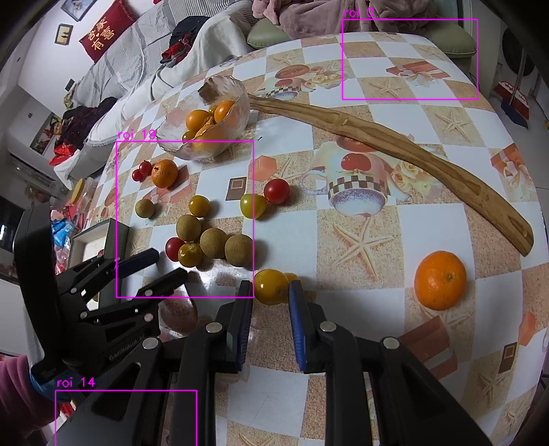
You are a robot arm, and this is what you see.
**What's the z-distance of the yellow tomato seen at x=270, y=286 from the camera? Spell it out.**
Eleven centimetres.

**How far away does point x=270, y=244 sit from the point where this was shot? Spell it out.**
Seventeen centimetres.

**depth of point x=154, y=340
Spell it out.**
Six centimetres.

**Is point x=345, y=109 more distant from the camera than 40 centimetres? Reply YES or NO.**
NO.

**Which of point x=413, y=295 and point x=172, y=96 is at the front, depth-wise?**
Point x=413, y=295.

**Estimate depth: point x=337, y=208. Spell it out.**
Sixteen centimetres.

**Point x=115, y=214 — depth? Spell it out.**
Twenty-nine centimetres.

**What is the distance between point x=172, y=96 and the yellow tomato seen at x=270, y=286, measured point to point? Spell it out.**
Forty-six centimetres.

